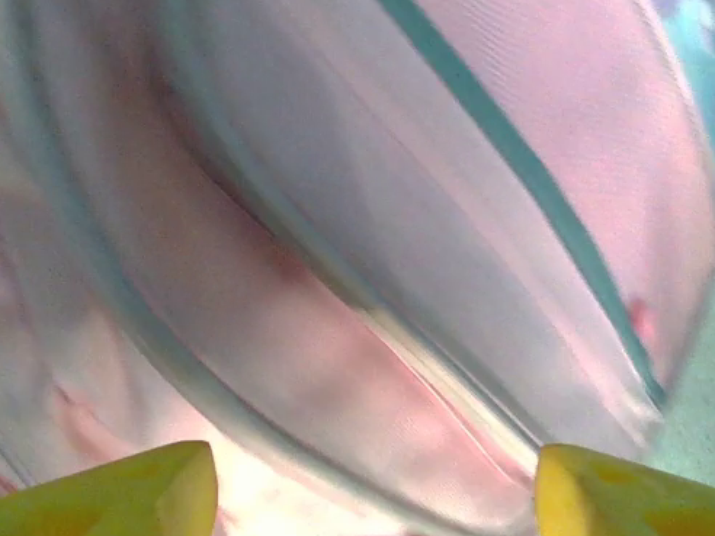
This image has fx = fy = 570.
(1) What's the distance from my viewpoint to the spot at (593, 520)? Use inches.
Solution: Looks like 2.8 inches.
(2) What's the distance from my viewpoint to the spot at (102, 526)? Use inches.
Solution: Looks like 2.6 inches.
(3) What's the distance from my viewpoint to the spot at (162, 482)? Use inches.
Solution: Looks like 3.0 inches.
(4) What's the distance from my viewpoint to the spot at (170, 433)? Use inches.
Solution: Looks like 6.3 inches.
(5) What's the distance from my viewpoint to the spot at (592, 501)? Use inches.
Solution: Looks like 2.8 inches.
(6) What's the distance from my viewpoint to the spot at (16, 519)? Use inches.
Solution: Looks like 2.7 inches.
